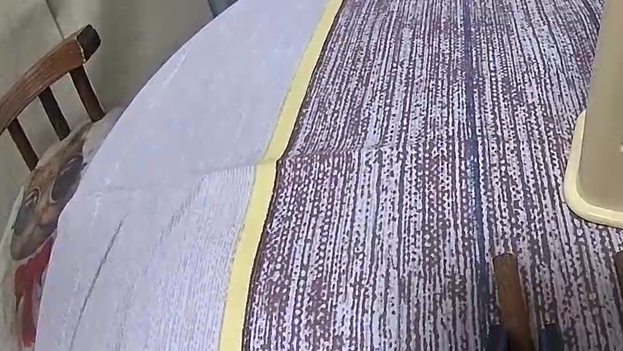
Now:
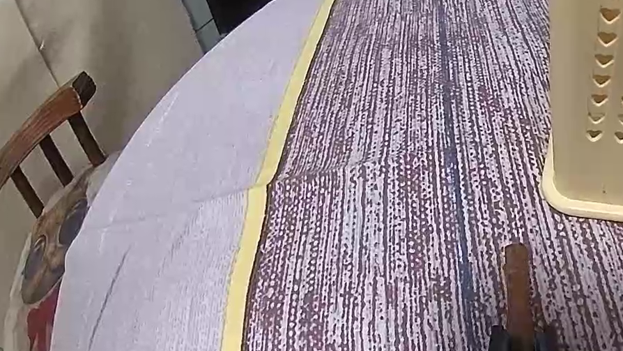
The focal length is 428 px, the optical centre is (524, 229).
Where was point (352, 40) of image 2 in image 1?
[372, 15]
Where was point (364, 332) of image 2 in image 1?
[374, 326]
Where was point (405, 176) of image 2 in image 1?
[424, 165]
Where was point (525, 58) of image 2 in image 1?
[551, 52]
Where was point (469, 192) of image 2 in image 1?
[488, 188]
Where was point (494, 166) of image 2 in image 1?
[515, 163]
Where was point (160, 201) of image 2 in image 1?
[162, 168]
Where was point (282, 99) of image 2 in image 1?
[296, 71]
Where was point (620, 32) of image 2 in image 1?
out of view
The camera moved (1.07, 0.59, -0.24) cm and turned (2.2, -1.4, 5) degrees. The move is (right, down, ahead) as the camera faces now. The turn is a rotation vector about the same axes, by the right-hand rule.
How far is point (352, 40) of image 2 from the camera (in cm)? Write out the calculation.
Same point in image 1: (372, 15)
Lens distortion: too large to triangulate
Estimated depth ≈ 24.3 cm
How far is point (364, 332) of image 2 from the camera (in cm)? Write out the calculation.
Same point in image 1: (374, 326)
Lens distortion: too large to triangulate
Estimated depth ≈ 13.1 cm
